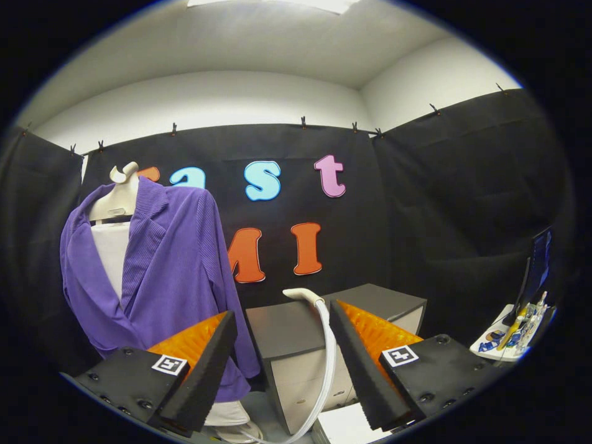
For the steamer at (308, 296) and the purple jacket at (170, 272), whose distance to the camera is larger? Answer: The steamer is further away.
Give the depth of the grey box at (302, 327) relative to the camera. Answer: 507 millimetres.
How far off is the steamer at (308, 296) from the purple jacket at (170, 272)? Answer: 455 millimetres or so.
